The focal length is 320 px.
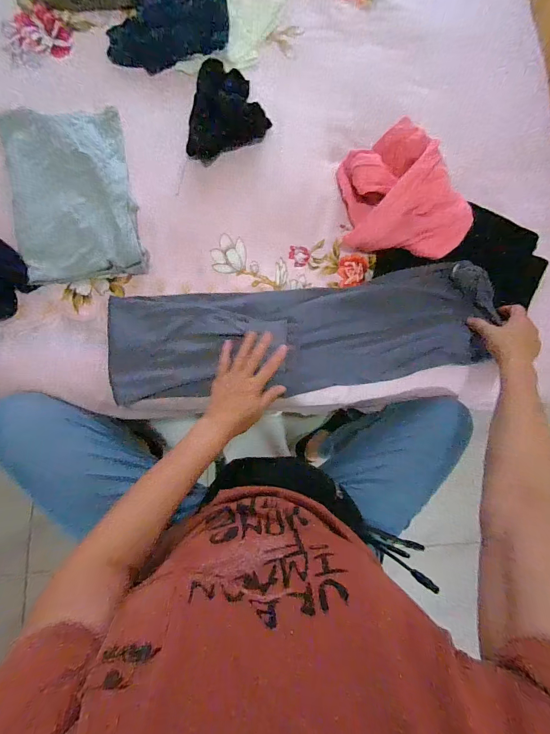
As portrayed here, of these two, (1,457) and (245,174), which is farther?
(245,174)

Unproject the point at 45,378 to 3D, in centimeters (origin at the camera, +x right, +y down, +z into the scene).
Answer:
(-39.1, 1.9, 54.6)

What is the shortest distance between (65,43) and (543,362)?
125.9 cm

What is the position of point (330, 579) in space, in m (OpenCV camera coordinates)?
(0.052, 0.197, 0.297)

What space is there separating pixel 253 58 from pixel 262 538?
2.965 ft

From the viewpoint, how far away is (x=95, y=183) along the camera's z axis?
1.865 ft

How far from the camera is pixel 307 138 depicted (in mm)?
647

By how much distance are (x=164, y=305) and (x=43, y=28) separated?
0.616 meters

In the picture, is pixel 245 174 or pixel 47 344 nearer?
pixel 47 344

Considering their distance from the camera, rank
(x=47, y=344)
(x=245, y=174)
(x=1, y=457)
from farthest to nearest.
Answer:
(x=245, y=174)
(x=47, y=344)
(x=1, y=457)

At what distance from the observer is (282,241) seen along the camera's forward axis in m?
0.618

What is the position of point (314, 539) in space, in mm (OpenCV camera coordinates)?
(44, 192, 356)

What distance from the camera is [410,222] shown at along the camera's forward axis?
1.928 feet

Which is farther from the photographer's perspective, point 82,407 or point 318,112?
point 318,112

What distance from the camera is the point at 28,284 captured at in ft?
1.837

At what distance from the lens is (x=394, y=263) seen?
0.626 m

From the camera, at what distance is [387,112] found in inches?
26.63

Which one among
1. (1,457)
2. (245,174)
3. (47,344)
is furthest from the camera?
(245,174)

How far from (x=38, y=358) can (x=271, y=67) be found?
753 mm

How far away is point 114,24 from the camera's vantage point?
641mm

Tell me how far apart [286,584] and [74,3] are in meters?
1.063

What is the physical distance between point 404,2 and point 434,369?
0.829 meters

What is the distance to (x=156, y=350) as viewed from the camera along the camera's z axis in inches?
22.34
